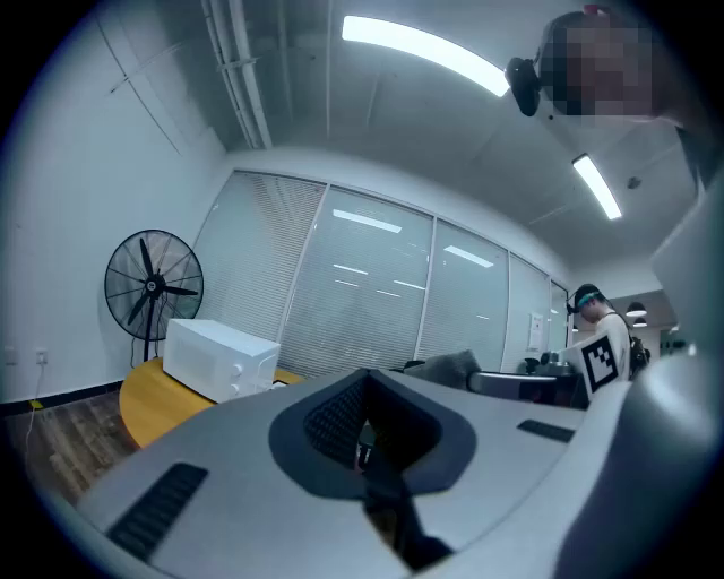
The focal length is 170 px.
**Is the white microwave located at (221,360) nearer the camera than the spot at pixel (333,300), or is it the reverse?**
the white microwave located at (221,360)

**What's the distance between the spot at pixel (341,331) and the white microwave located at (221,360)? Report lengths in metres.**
0.862 metres

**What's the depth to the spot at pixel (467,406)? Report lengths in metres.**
0.058 metres

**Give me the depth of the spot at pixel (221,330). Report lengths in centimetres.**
64.5 centimetres

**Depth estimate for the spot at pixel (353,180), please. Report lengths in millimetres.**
1505 millimetres

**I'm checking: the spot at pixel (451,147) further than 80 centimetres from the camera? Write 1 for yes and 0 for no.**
1

